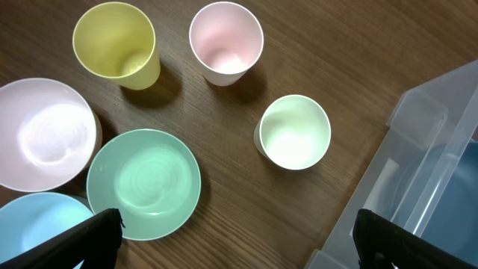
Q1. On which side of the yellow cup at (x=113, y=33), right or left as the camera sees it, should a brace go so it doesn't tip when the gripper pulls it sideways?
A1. Right

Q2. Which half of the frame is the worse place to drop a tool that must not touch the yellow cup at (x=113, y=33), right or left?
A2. Left

